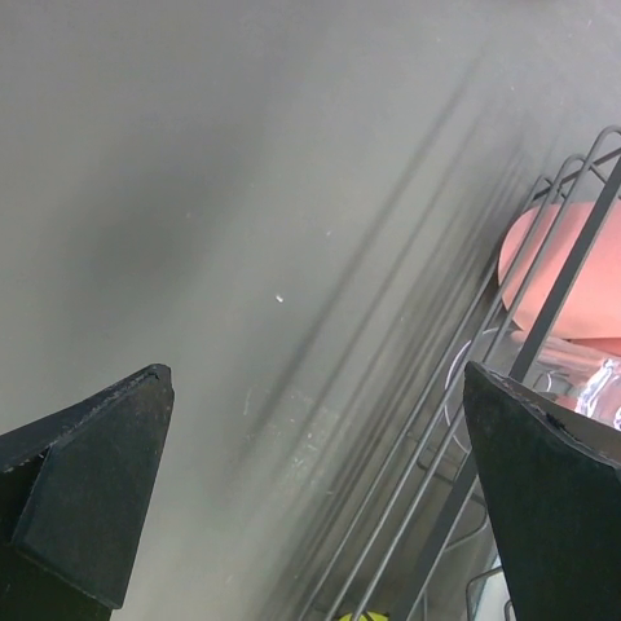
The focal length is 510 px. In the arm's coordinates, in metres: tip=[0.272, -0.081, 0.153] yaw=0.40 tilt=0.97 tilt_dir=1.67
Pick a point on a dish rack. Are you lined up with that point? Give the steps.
Dish rack: at (344, 591)
Going straight down, the gripper lands at: (218, 355)
Error right in the picture ≈ 0.076 m
Error up in the picture ≈ -0.143 m
Picture right, in the arm's axes = (cos(yaw), sin(yaw)) = (cos(0.40), sin(0.40)) = (0.921, 0.389)
Picture up, in the arm's axes = (-sin(yaw), cos(yaw)) = (-0.389, 0.921)
Move = error right × picture right + error up × picture up = 0.076 × (0.921, 0.389) + (-0.143) × (-0.389, 0.921) = (0.126, -0.102) m
Target = tip + move = (0.272, -0.081) + (0.126, -0.102) = (0.398, -0.183) m
Length of the move = √(0.126² + (-0.102)²) = 0.162 m
Lined up (within 0.02 m)? 0.162 ≥ 0.02, so no
